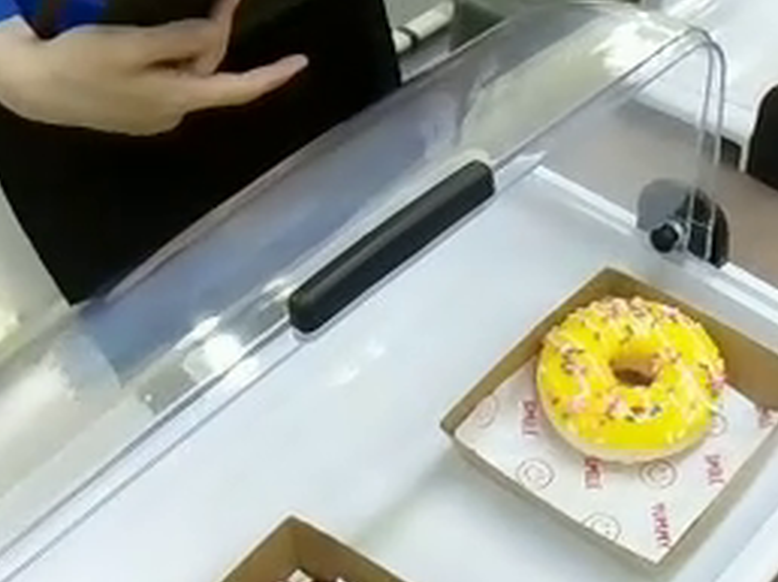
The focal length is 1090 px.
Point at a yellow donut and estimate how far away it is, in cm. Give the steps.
Location: (628, 366)
Edges: (538, 379), (725, 379)
Size in pixels = 725 - 538 = 187 px
Physical size ≈ 9.3 cm
Depth = focal length · physical size / size in pixels = 1090 · 9.3 / 187 = 54.2 cm
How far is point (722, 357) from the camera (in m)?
0.561
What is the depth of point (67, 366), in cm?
36.4
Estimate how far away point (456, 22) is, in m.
1.761
